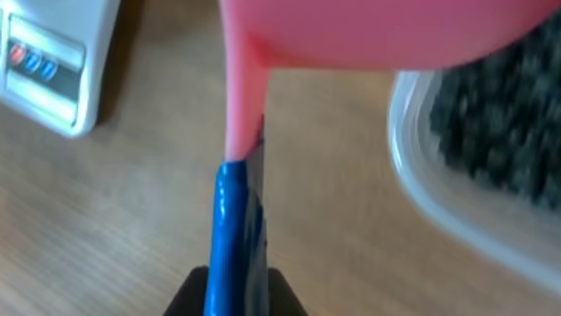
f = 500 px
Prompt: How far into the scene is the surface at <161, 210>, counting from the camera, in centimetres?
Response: 31.4 centimetres

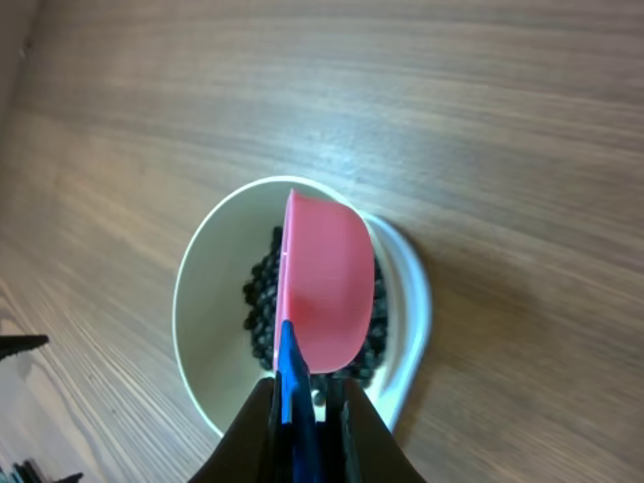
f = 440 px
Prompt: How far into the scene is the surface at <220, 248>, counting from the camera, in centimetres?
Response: 31.8 centimetres

